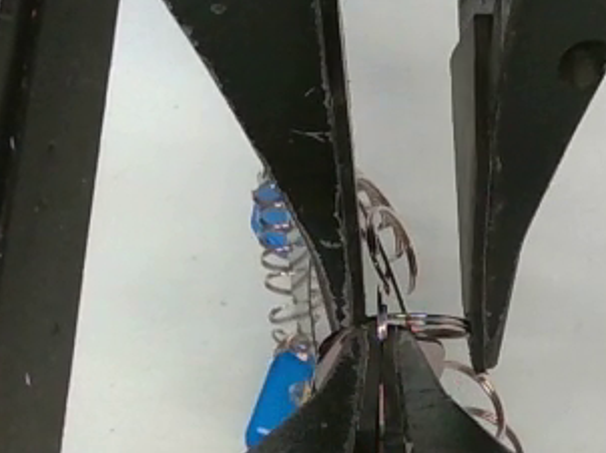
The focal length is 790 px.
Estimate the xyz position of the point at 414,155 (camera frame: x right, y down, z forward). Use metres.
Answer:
(0.053, -0.034, 0.372)

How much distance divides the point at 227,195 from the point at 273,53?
0.243 m

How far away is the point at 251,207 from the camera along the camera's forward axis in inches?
13.92

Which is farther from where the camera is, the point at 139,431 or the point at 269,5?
the point at 139,431

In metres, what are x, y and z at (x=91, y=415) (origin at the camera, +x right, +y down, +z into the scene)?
(-0.083, 0.075, 0.316)

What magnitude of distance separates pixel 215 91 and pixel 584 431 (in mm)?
230

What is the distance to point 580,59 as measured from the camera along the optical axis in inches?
4.68

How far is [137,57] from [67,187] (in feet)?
0.227

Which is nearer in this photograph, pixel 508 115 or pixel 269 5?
pixel 269 5

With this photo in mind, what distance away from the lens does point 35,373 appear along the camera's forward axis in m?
0.324

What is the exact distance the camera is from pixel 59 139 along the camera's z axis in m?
0.356

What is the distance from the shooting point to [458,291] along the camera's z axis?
352mm

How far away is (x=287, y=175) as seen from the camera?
0.447ft

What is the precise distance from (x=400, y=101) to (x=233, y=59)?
10.82 inches

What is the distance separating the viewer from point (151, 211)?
0.347m

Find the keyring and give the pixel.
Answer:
(430,327)

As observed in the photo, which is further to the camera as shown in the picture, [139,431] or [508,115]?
[139,431]

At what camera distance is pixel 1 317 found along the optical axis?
0.330 metres
